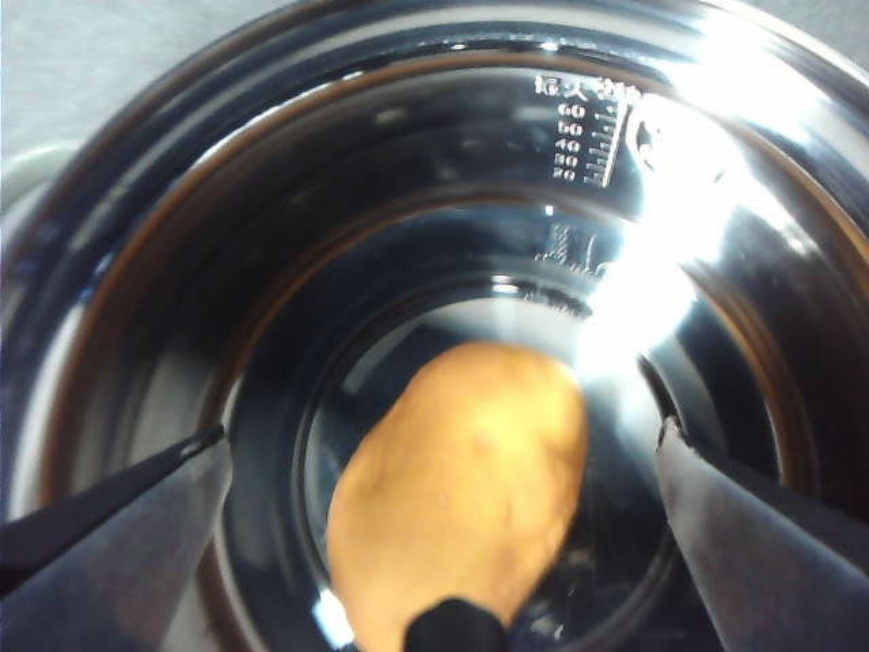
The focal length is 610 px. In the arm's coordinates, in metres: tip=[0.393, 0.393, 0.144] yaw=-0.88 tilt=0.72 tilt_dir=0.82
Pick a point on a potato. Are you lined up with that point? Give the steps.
Potato: pixel (462, 476)
Spot straight below the gripper: (450, 451)
Error right in the picture: about 0.003 m
Error up in the picture: about -0.006 m
Picture right, in the arm's axes = (cos(yaw), sin(yaw)) = (cos(-0.88), sin(-0.88)) = (0.637, -0.771)
Picture up, in the arm's axes = (-sin(yaw), cos(yaw)) = (0.771, 0.637)
Move = error right * picture right + error up * picture up = 0.003 * (0.637, -0.771) + (-0.006) * (0.771, 0.637) = (-0.003, -0.006) m
New position = tip + move = (0.393, 0.393) + (-0.003, -0.006) = (0.390, 0.387) m
Distance to move = sqrt((-0.003)^2 + (-0.006)^2) = 0.007 m
Lined up (within 0.02 m)? 0.007 < 0.02, so yes
